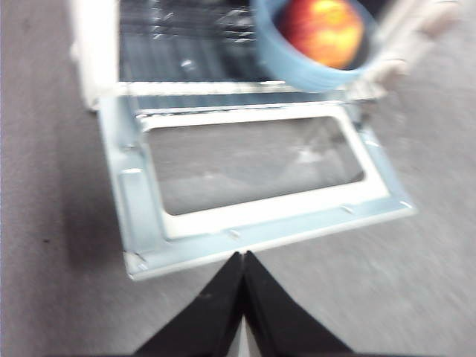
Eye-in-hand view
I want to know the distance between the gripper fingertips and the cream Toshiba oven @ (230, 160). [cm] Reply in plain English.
Straight-line range from the fingertips to the cream Toshiba oven @ (230, 160): 25.3 centimeters.
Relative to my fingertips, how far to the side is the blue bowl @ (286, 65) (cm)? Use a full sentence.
In the left-right direction, the blue bowl @ (286, 65) is displaced from the claw by 3.8 centimeters right.
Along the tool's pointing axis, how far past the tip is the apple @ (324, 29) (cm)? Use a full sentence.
The apple @ (324, 29) lies ahead of the gripper tips, along the gripper axis, by 22.5 centimeters.
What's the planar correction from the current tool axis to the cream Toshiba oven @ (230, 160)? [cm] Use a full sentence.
The sideways and vertical offset from the gripper's axis to the cream Toshiba oven @ (230, 160) is 1.5 centimeters left and 3.9 centimeters down.
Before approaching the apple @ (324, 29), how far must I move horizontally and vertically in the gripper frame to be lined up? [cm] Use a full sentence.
In the tool frame, pointing the fingers straight at the apple @ (324, 29) calls for a shift of 7.1 centimeters right and 9.0 centimeters up.
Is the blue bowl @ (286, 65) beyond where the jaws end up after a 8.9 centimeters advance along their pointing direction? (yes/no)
yes
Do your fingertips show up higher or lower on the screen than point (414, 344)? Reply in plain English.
The fingertips are higher in the 2D image.
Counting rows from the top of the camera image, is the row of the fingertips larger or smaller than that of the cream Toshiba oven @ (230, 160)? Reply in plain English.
The row number is larger for the fingertips.
